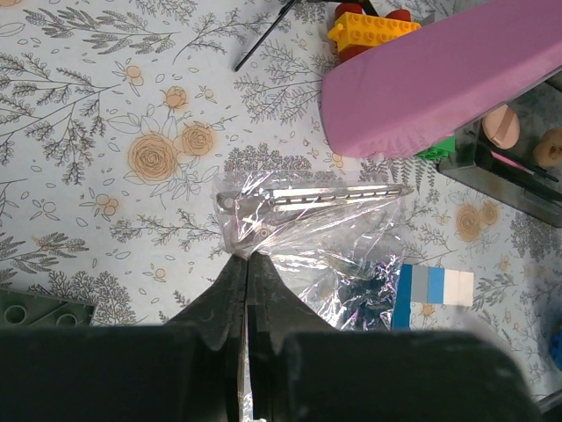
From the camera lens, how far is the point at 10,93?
10.19 inches

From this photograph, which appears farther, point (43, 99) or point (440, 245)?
point (440, 245)

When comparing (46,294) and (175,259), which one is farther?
(175,259)

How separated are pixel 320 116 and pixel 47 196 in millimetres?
253

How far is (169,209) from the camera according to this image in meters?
0.302

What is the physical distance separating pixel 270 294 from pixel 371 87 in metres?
0.276

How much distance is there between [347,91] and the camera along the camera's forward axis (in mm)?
349

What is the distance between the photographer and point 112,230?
11.08 inches

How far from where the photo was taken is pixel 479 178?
1.447ft

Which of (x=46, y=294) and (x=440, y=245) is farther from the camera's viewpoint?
(x=440, y=245)

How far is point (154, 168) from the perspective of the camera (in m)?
0.300

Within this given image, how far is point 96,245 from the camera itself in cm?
27.5

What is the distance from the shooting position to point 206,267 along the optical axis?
312mm

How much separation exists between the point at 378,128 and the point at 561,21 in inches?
5.27

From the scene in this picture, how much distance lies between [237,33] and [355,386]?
364 millimetres

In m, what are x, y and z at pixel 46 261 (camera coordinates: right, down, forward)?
(-0.169, 0.036, 0.259)

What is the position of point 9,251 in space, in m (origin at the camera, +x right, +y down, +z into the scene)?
(-0.190, 0.028, 0.249)
